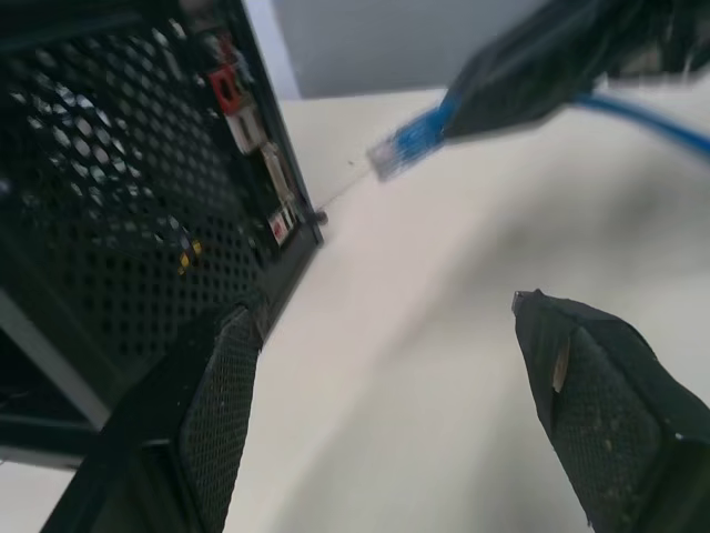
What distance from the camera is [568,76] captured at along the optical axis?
12.0 centimetres

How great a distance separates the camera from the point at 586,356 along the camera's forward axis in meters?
0.072

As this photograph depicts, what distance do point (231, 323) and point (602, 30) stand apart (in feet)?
0.399

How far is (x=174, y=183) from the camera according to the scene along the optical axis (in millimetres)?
190

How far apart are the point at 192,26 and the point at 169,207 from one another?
3.44 inches

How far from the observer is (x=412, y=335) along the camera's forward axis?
219 millimetres

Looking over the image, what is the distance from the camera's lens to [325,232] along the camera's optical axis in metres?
0.336

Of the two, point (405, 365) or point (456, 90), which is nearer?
point (456, 90)

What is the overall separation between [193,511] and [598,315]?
7.3 centimetres

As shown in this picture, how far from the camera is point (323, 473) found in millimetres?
167

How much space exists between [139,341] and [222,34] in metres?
0.155

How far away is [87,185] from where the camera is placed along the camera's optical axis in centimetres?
15.1

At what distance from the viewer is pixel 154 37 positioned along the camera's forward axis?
7.16 inches

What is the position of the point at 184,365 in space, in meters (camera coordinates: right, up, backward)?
(-0.027, -0.015, -0.069)

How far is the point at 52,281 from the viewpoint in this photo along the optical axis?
0.446 ft

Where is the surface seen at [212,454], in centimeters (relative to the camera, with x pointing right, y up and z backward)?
(-2.2, -2.9, -6.9)

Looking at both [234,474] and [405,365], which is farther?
[405,365]

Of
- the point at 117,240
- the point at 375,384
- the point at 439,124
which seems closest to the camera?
the point at 439,124

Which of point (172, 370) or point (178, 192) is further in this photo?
point (178, 192)

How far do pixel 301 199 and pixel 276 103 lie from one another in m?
0.063

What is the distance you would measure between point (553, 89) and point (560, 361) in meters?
0.082

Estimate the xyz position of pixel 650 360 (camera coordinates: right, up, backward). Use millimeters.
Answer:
(45, -13, -66)

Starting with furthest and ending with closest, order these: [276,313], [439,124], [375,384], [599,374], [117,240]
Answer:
[276,313], [375,384], [117,240], [439,124], [599,374]
